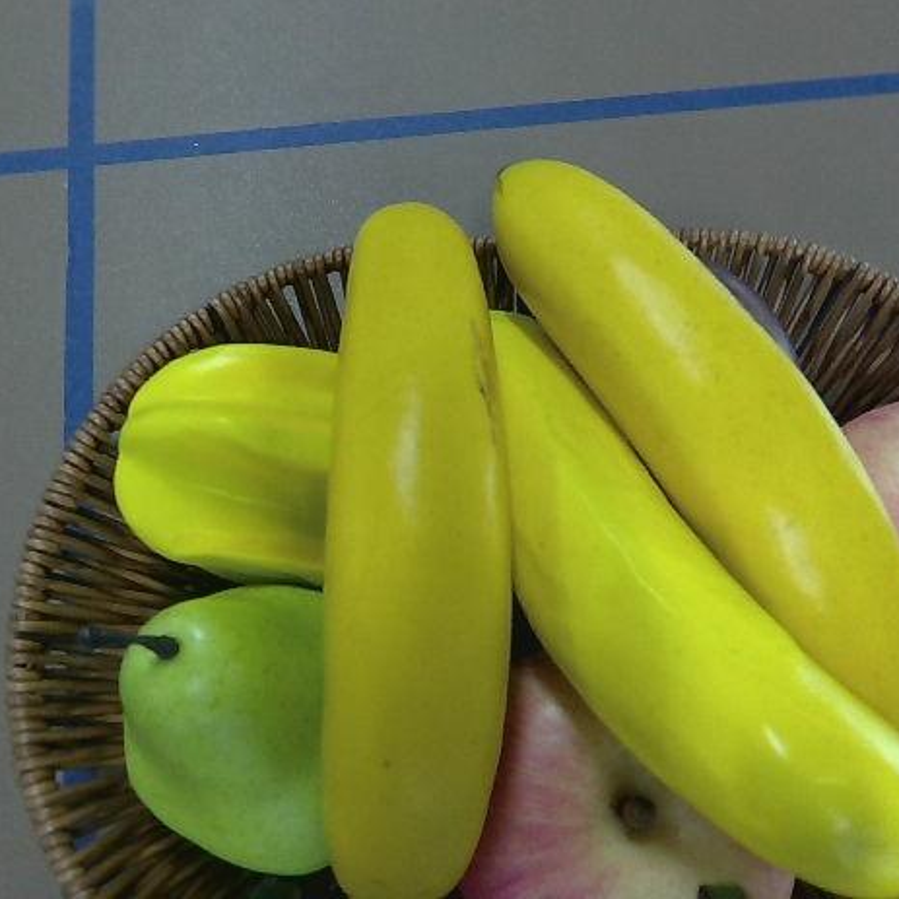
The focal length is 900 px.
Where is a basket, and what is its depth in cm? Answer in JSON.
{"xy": [876, 344], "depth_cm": 29.4}
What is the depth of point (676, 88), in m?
0.365
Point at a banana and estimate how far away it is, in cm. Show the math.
Location: (414, 583)
Opposite edges: (325, 550), (509, 552)
Span in the image = sqrt((509 - 325)^2 + (552 - 550)^2) = 184 px
Real span: about 3.7 cm
Distance = focal length * real span / span in the image = 900 * 3.7 / 184 = 18.1 cm
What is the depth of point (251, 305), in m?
0.283
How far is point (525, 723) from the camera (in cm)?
20.4
